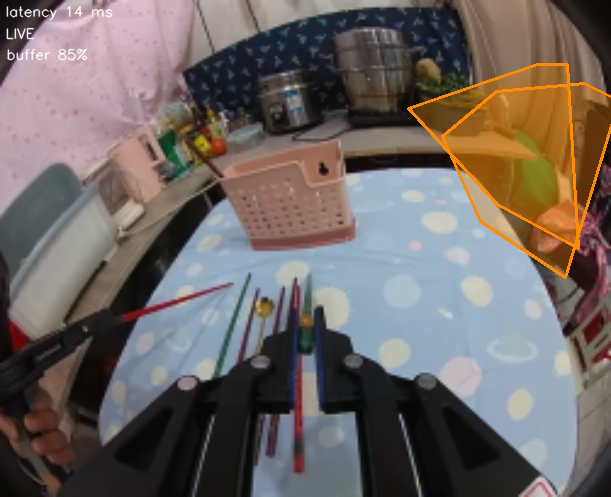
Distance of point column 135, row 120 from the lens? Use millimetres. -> 701
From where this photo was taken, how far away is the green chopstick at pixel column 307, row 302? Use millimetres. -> 305
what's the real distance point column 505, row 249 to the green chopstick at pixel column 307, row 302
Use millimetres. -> 314
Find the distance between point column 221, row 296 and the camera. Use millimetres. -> 356
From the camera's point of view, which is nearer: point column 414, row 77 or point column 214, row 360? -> point column 214, row 360
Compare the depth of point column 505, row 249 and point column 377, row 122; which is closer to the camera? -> point column 505, row 249
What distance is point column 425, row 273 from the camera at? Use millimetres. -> 285
